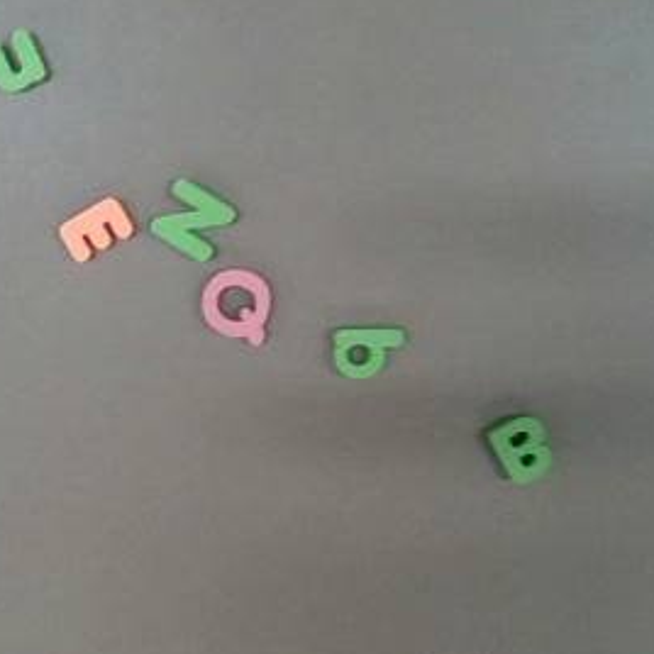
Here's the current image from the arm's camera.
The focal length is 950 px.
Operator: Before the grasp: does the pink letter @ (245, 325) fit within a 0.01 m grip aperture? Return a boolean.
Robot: false
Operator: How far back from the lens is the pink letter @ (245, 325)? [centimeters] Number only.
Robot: 45.4
